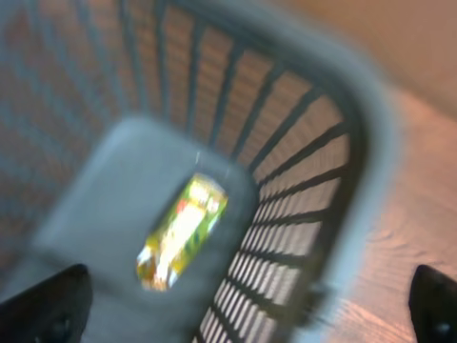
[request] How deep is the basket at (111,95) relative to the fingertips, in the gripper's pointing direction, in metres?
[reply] The basket is 0.295 m ahead.
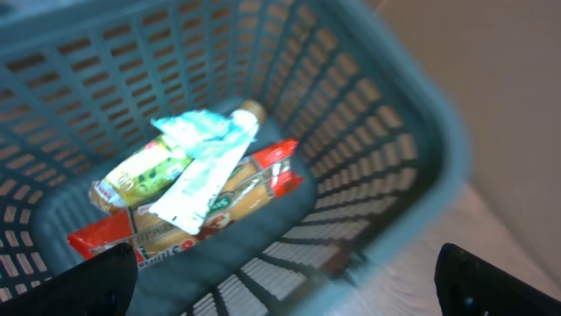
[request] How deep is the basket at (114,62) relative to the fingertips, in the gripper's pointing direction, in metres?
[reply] The basket is 0.215 m ahead.
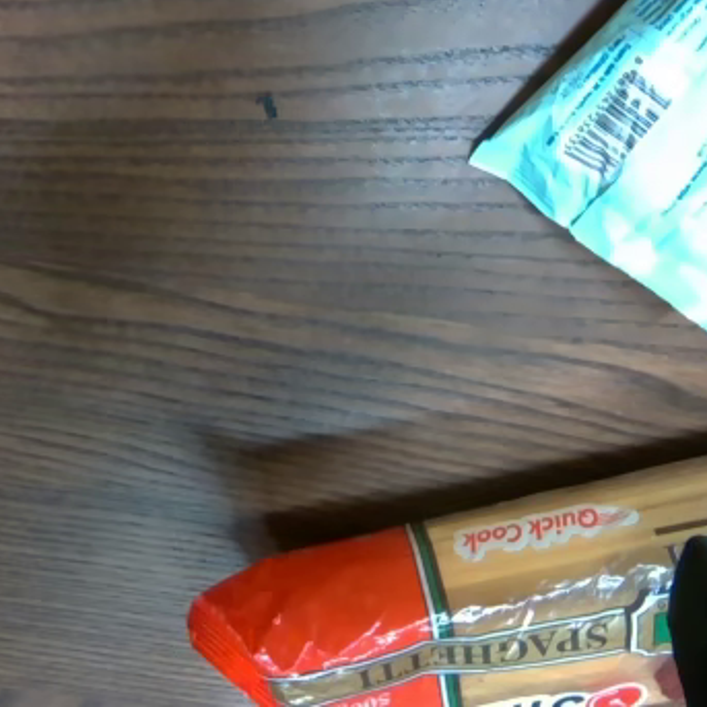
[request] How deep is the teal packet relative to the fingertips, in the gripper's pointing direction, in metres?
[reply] The teal packet is 0.094 m ahead.
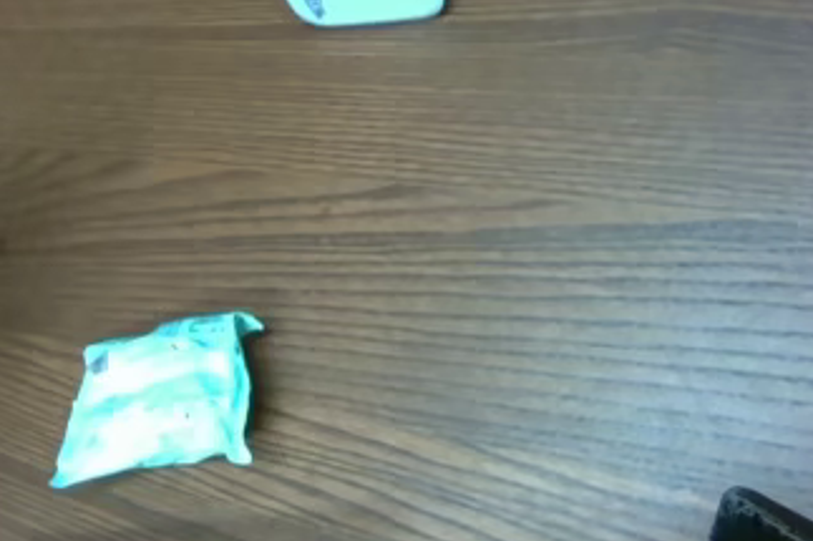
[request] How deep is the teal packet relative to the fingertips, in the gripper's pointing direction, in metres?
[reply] The teal packet is 0.272 m ahead.
